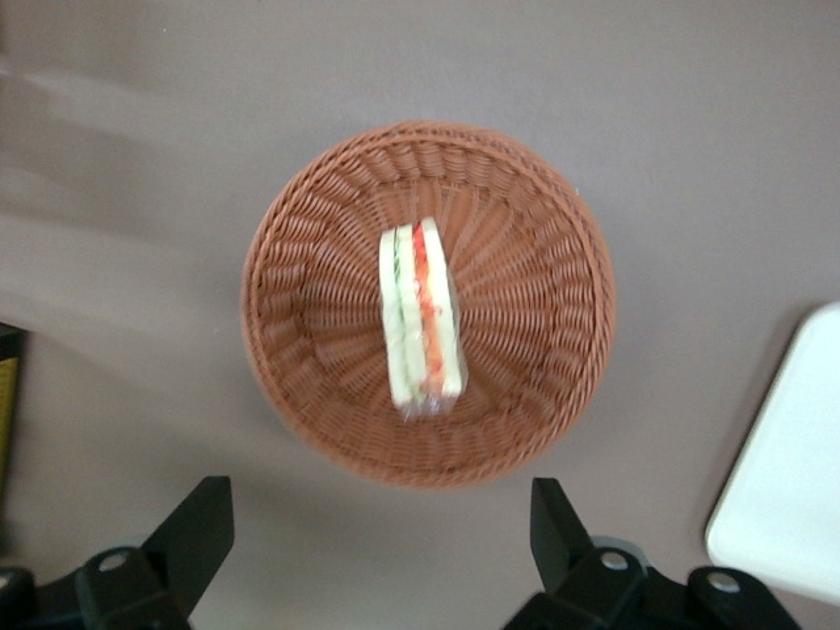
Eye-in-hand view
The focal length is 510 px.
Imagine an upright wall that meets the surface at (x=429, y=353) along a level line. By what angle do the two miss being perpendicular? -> 38 degrees
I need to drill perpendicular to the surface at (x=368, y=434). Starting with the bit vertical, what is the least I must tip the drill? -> 54 degrees
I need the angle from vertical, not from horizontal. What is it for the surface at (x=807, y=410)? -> 90 degrees
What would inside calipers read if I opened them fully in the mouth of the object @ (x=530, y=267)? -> 0.275 meters
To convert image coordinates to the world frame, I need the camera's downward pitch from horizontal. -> 79 degrees
